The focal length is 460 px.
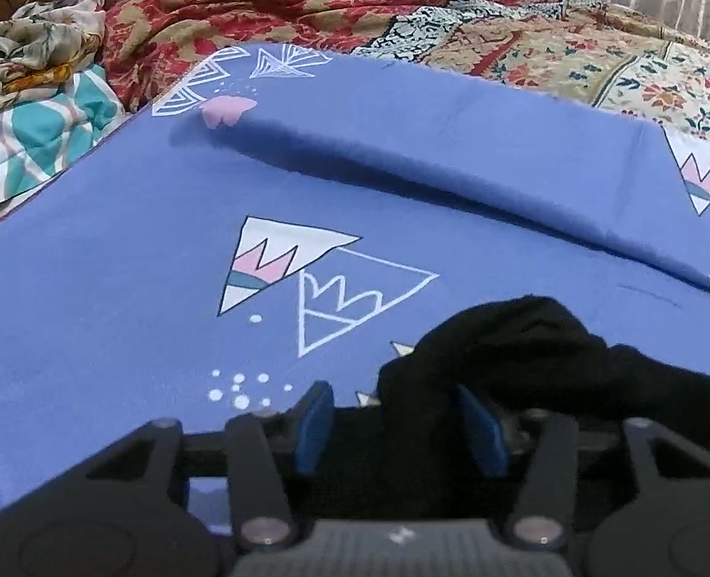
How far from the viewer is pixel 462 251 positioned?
0.28m

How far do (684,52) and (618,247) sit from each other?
16.58 inches

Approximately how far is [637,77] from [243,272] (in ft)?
1.29

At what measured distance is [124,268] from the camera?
0.26m

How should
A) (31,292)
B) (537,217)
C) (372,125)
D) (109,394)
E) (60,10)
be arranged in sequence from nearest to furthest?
1. (109,394)
2. (31,292)
3. (537,217)
4. (372,125)
5. (60,10)

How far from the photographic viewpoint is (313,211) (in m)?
0.32

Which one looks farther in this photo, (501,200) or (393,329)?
(501,200)

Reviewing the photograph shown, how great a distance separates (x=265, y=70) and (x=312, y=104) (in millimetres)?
114

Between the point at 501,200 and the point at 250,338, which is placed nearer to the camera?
the point at 250,338

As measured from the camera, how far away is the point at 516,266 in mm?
266

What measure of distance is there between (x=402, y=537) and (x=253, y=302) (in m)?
0.19

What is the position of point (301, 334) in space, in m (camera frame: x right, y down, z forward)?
(-0.025, 0.022, 0.217)

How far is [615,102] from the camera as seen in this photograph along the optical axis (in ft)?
1.13

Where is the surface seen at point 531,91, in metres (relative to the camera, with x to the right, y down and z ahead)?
(0.156, -0.180, 0.369)

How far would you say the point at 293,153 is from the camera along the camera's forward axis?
375mm

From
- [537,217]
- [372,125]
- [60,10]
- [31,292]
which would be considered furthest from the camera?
[60,10]

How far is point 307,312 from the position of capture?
0.23 m

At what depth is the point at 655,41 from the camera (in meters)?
0.48

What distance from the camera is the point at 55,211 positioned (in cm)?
32.3

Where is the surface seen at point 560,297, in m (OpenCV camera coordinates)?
(0.115, 0.005, 0.241)

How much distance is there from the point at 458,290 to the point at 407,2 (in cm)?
46.2

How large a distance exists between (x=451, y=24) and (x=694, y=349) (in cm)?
41.5

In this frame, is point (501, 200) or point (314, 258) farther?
point (501, 200)
